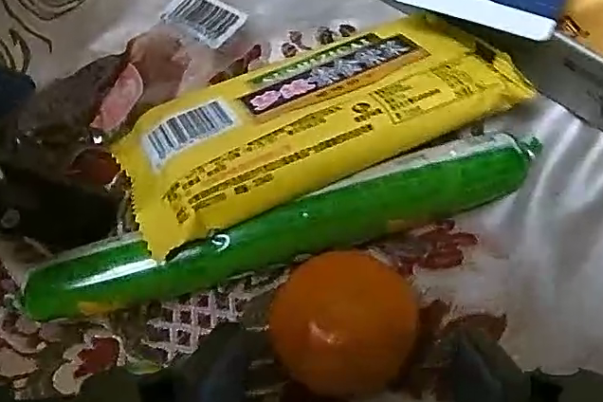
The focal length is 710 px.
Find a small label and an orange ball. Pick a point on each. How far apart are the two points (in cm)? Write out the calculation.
Small label: at (191, 10), depth: about 24.2 cm
Orange ball: at (344, 314), depth: about 14.0 cm
Difference across the image: about 10.1 cm
Depth difference = 24.2 - 14.0 = 10.2 cm
Total distance = sqrt(difference across the image^2 + depth difference^2) = sqrt(10.1^2 + 10.2^2) = 14.4 cm
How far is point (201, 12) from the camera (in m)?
0.240
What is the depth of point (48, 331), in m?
0.172
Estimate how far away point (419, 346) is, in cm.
16.8
